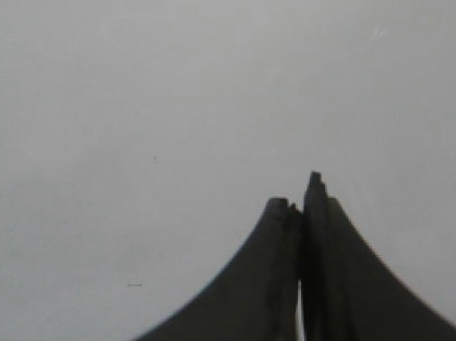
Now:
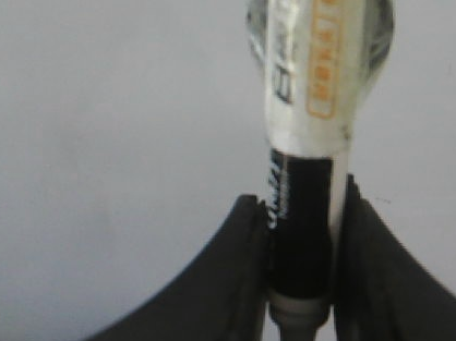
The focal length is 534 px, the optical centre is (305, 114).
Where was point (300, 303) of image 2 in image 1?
moved
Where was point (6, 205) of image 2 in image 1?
out of view
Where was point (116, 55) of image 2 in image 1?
out of view
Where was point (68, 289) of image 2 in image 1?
out of view
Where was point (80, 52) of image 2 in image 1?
out of view
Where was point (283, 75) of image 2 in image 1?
out of view
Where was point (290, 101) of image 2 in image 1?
out of view
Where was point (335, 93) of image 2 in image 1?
out of view
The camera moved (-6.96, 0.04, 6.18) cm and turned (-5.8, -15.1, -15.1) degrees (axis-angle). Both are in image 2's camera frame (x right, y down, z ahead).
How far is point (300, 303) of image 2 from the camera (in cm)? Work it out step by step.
In image 1: it moved, so can't triangulate
Depth by eye ≈ 11.2 cm
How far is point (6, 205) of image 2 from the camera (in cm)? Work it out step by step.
In image 1: out of view, so can't triangulate
Depth by eye ≈ 26.8 cm
